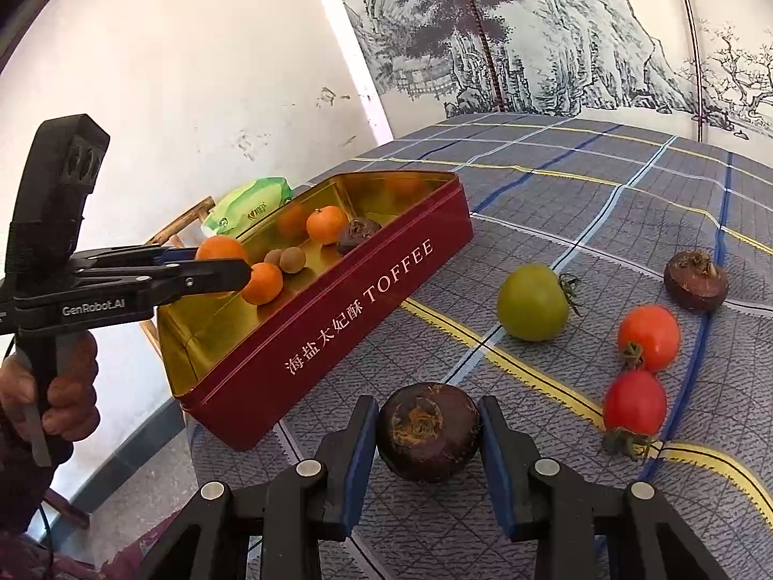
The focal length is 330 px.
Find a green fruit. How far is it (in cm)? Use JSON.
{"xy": [531, 301], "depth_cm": 14.6}
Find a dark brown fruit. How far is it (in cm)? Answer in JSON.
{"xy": [429, 424], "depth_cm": 10.4}
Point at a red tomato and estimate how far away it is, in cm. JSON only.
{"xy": [650, 335], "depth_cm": 11.8}
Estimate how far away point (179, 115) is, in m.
0.652
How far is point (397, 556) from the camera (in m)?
0.104
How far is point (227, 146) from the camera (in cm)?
81.0
